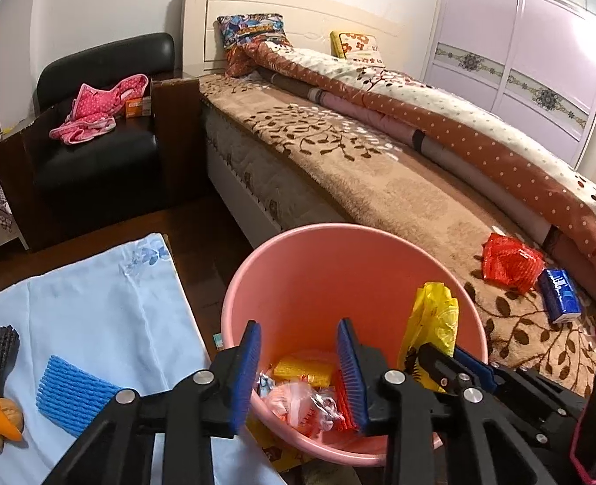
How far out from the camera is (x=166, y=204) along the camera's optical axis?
1.049 metres

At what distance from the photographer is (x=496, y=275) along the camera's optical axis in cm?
25.8

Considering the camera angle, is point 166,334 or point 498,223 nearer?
point 166,334

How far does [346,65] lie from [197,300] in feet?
2.885

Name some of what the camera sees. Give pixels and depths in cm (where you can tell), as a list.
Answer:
- blue foam net (72, 394)
- light blue cloth (93, 320): 18.3 cm
- pink bucket (298, 250): 26.0 cm
- black armchair (98, 145): 76.2 cm
- bed (385, 180): 41.4 cm

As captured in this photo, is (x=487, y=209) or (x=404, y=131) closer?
(x=487, y=209)

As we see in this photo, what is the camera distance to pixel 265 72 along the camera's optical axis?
3.393ft

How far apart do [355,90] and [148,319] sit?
2.329 feet

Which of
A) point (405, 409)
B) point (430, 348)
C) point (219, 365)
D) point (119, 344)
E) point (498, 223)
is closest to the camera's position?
point (405, 409)

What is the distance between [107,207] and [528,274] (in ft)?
4.104

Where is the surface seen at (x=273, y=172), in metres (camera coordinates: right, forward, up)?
(-0.055, 0.594, 0.158)

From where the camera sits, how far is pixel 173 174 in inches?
38.76

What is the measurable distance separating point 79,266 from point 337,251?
27.8cm

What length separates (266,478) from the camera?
0.121 m

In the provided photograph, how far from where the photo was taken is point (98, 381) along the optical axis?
140 millimetres

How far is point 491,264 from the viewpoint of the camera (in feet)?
0.887

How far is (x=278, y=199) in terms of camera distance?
587mm

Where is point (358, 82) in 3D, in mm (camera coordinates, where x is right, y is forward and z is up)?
(167, 637, 446)
